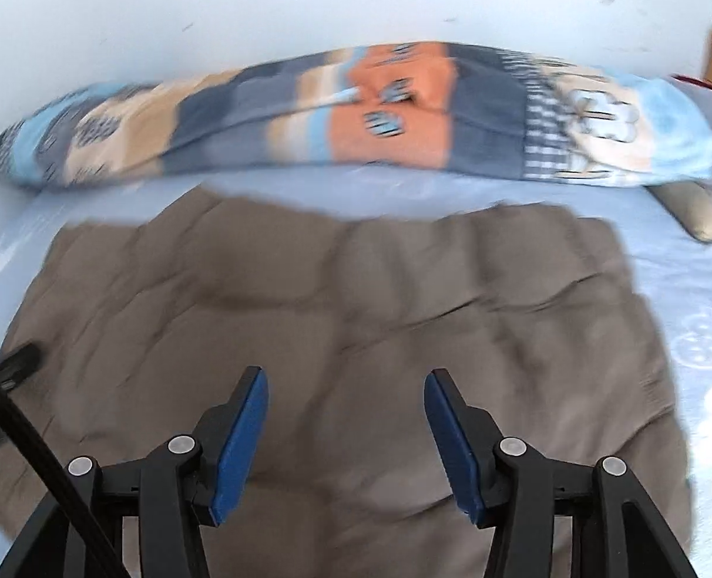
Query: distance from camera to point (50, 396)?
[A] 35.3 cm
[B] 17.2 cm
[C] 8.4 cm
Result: B
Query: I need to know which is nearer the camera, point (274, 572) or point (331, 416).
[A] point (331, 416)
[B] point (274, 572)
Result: B
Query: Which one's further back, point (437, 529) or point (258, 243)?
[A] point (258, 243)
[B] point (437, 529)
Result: A
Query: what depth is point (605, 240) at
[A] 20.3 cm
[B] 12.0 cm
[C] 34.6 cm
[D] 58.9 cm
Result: A
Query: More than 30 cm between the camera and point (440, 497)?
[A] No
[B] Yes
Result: A
